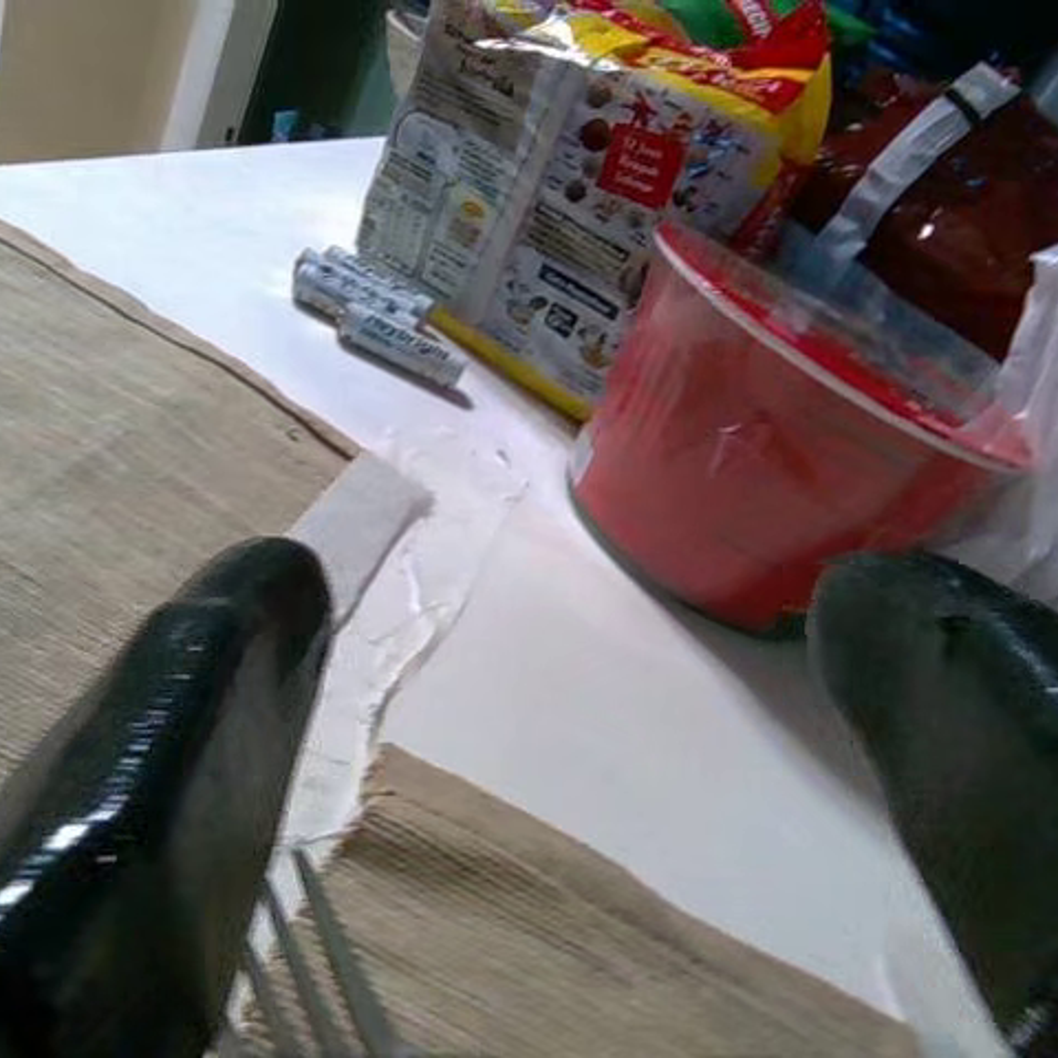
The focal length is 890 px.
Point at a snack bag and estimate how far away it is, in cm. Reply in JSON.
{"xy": [556, 126], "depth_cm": 32.0}
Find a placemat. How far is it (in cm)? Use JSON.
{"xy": [508, 942], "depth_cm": 15.2}
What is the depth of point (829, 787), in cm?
23.7
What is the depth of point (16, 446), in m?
0.19
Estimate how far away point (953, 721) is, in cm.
7.6
